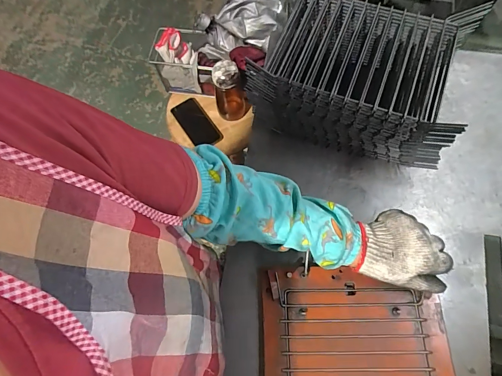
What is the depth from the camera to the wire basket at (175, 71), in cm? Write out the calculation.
Edge pixels: (181, 28), (181, 92)
Real span parallel to the image plane ≈ 17.9 cm
Apparent span = 92 − 28 = 64 px
Focal length ≈ 320 px
Depth = focal length × real span / apparent span = 320 × 17.9 / 64 = 89.5 cm
